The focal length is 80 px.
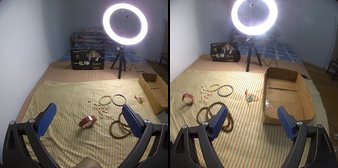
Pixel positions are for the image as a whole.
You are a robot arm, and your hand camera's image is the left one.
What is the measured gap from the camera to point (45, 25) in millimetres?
454

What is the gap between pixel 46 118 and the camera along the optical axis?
0.265ft

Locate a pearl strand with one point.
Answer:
[101,109]

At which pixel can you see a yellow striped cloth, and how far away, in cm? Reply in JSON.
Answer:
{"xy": [68, 98], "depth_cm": 37.3}

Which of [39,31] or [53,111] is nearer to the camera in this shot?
[53,111]

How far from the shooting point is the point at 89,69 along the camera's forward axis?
1.859ft

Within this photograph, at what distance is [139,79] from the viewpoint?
397 mm

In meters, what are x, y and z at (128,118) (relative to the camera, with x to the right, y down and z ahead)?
(0.055, 0.045, 0.082)

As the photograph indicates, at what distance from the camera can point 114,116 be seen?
0.28 meters

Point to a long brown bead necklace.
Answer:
(119, 129)

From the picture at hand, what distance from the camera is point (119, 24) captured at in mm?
316

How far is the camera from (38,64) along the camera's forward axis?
489 mm

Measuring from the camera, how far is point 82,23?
3.852 ft

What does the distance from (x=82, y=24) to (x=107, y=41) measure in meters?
0.62

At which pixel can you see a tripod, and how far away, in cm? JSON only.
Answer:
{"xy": [125, 24], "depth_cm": 30.3}

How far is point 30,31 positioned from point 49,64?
0.35 metres

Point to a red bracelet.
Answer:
[87, 121]

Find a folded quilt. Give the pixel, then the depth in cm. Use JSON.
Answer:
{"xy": [90, 36], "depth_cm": 103.5}

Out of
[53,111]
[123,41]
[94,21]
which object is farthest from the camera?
[94,21]

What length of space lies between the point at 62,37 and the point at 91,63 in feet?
1.90

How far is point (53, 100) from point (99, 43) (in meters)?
1.09

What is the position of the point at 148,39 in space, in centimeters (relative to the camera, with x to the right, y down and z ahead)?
(152.4, -105.6, 120.5)

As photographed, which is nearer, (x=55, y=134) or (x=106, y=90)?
(x=55, y=134)
